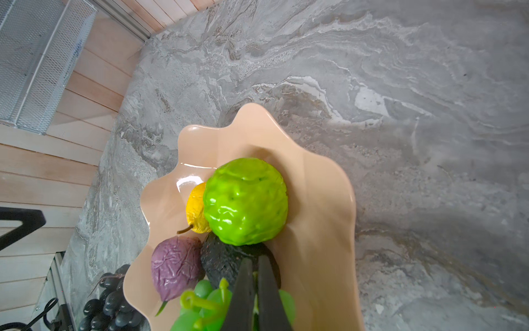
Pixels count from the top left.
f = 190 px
Quick one: depth of the small yellow fruit? In mm, please.
184 mm
Is the bumpy green ball's width under 170 mm? (yes/no)
Yes
How far away does the bumpy green ball sit from the point where this was shot? In mm, please.
137 mm
